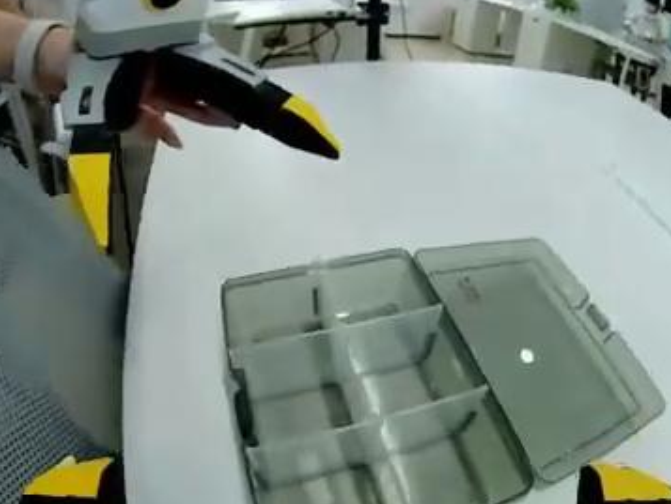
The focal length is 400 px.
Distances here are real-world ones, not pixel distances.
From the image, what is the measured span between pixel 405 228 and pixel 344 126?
0.715 feet

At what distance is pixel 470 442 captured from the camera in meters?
0.18

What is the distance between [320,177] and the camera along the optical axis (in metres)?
0.40

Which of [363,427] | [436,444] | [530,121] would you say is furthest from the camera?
[530,121]

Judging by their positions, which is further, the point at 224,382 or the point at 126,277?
the point at 126,277

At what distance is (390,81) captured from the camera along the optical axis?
2.174 ft

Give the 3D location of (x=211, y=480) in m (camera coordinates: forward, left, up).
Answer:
(0.179, 0.068, -0.119)

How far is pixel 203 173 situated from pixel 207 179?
15 mm

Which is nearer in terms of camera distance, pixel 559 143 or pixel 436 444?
pixel 436 444

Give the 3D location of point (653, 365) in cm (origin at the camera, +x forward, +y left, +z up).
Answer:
(22.2, -24.1, -8.0)

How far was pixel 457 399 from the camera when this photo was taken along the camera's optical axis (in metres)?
0.16

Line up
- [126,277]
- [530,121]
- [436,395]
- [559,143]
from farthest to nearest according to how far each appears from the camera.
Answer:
[530,121], [559,143], [126,277], [436,395]

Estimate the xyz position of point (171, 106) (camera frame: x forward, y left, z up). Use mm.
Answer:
(252, 115, 105)

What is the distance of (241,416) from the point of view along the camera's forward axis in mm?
166

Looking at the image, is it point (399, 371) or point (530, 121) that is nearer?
point (399, 371)

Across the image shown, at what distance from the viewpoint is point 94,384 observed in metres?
0.24

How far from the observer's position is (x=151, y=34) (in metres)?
0.19

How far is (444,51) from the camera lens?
4050 millimetres

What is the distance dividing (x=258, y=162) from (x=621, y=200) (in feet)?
1.42

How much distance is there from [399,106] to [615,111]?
54.9 cm

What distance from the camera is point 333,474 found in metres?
0.18

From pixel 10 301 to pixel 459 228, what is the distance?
355mm

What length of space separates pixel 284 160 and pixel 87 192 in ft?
0.97
